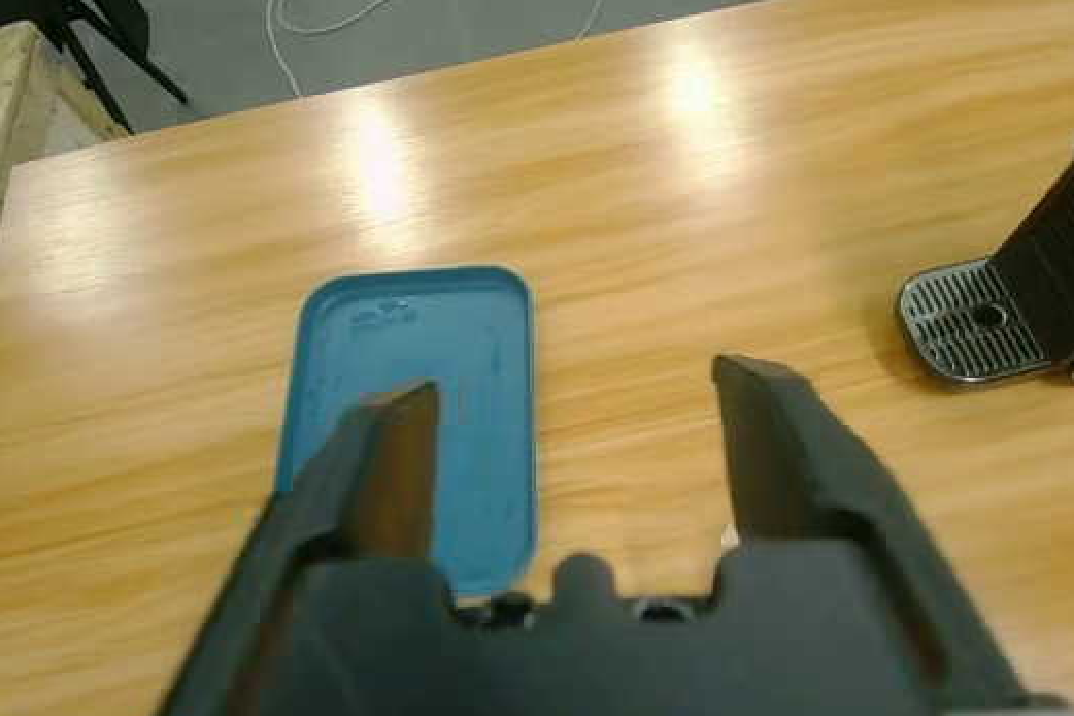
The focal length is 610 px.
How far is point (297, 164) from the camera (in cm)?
51.8
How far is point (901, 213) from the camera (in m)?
0.453
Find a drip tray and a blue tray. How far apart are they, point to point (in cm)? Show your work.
Drip tray: pixel (961, 318), depth ~ 38.9 cm
Blue tray: pixel (454, 329), depth ~ 44.2 cm
Difference across the image ~ 33.3 cm
Depth difference = 44.2 - 38.9 = 5.3 cm
Distance = sqrt(difference across the image**2 + depth difference**2) = sqrt(33.3**2 + 5.3**2) = 33.7 cm
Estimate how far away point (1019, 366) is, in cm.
37.5
